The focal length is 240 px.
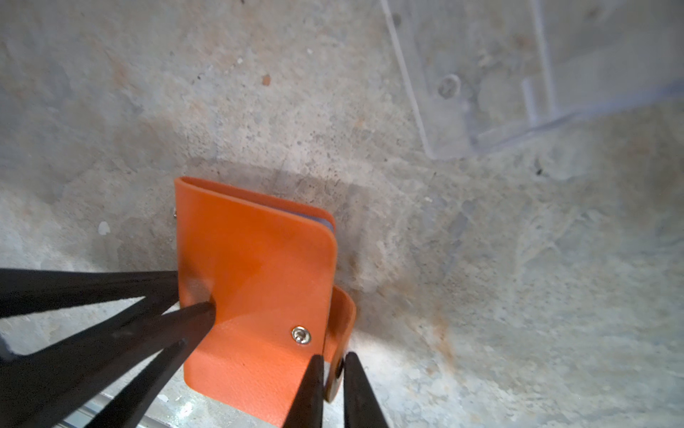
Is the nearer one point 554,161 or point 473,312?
point 554,161

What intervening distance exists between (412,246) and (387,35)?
0.232ft

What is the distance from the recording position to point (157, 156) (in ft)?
0.364

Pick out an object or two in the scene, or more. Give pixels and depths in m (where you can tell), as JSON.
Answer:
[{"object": "clear acrylic rack", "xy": [481, 74]}, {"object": "card holder", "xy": [255, 266], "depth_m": 0.097}]

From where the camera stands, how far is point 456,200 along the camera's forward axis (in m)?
0.090

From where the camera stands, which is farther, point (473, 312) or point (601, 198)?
point (473, 312)

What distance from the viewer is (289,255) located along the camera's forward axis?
0.300 ft

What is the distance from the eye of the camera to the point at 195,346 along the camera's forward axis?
10.9 cm

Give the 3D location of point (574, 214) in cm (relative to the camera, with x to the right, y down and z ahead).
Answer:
(8.5, -0.5, 8.3)

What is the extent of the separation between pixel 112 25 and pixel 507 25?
146 millimetres

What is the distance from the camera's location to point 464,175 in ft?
0.284

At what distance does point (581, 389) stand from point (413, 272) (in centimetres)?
8.4

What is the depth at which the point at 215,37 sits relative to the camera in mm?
91

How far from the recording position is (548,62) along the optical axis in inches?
2.88

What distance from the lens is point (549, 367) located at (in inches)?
3.93

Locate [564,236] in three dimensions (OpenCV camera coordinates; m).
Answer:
(0.084, 0.002, 0.085)

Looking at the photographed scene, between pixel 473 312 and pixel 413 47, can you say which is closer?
pixel 413 47

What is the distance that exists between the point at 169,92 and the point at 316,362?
11.8cm
